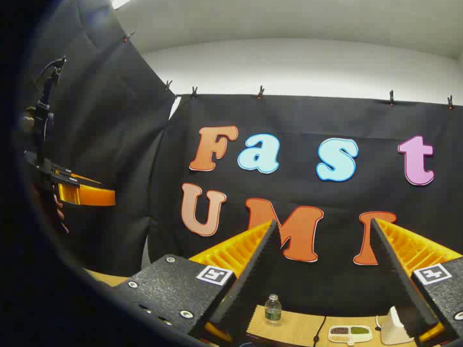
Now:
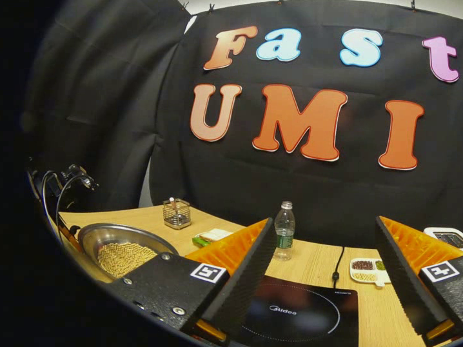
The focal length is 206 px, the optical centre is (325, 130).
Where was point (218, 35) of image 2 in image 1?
[201, 131]
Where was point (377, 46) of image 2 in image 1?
[352, 157]
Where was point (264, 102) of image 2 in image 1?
[248, 213]
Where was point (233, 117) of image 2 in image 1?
[220, 221]
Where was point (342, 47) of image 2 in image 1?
[319, 160]
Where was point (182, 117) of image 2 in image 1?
[173, 208]
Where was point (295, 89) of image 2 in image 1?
[275, 204]
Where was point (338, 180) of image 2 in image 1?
[318, 274]
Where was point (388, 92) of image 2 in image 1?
[362, 204]
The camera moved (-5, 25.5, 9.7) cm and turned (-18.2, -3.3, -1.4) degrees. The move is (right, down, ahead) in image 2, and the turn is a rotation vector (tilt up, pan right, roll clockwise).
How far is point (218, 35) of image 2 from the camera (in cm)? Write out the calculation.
Match in image 1: (201, 131)
Lens distortion: too large to triangulate
Depth ≈ 89.8 cm
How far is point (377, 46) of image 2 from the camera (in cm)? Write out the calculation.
Match in image 1: (352, 157)
Lens distortion: too large to triangulate
Depth ≈ 79.7 cm
